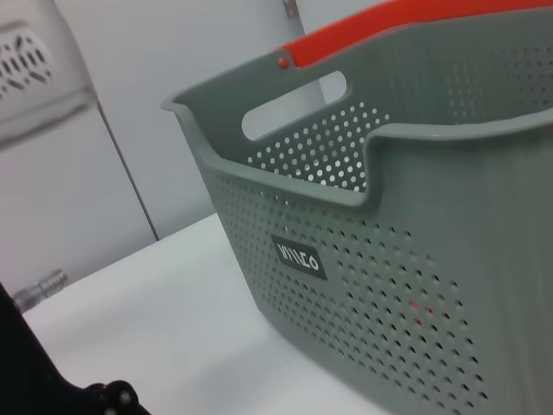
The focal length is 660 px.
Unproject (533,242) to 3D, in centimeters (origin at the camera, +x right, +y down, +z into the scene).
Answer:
(9.4, 1.3, 24.3)

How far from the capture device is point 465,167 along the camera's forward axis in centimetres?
23.9

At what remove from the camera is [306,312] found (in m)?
0.43

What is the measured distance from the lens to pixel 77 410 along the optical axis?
30.6 cm

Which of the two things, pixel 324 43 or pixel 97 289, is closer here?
pixel 324 43

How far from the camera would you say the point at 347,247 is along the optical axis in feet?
1.10

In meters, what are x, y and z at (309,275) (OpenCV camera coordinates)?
(0.020, 0.040, 0.393)

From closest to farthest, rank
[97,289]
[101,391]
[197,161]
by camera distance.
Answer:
[101,391] → [197,161] → [97,289]

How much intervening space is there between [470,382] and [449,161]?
120 mm

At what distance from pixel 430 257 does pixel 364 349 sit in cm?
10.9

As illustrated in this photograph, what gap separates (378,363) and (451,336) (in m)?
0.08

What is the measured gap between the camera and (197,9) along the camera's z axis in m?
0.79

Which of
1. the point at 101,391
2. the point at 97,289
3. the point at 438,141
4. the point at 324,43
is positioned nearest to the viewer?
the point at 438,141

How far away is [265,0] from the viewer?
0.81m

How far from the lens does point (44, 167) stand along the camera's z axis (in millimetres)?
762

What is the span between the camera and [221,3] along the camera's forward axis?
795 mm

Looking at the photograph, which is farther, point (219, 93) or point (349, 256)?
point (219, 93)

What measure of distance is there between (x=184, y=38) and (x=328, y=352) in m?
0.49

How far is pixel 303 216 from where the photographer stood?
359 mm

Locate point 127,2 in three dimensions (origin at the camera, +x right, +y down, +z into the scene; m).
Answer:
(-0.169, -0.232, 0.756)

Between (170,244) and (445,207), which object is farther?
(170,244)

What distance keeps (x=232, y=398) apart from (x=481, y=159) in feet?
0.98

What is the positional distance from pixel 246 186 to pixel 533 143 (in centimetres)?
21.8
